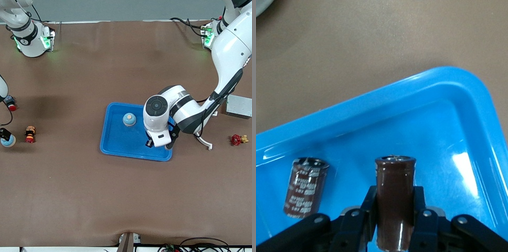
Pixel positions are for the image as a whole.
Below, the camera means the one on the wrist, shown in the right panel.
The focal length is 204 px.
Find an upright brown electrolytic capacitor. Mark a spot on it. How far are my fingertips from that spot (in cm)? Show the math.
Where the fingertips would meet: at (396, 205), depth ≈ 16.4 cm
Upright brown electrolytic capacitor: at (395, 201), depth ≈ 13.0 cm
Forward = object depth - fingertip depth = 13.0 - 16.4 = -3.4 cm
Right of the fingertips ≈ 0.2 cm
Down from the fingertips ≈ -1.5 cm
Straight-line distance = √(forward² + right² + down²) = √((-3.4)² + 0.2² + (-1.5)²) = 3.7 cm
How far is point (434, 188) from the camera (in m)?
0.191
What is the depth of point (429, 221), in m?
0.109
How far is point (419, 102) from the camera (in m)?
0.175
